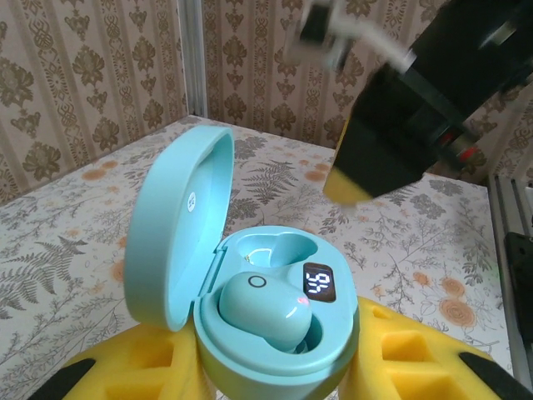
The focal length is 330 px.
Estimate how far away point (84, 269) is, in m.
0.405
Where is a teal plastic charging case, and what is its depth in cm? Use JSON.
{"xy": [180, 266], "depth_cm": 7.7}
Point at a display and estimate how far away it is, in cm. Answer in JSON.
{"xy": [319, 283], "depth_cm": 8.4}
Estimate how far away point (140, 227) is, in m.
0.054
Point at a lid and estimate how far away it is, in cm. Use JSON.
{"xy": [178, 218], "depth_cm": 5.4}
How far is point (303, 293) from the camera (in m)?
0.075
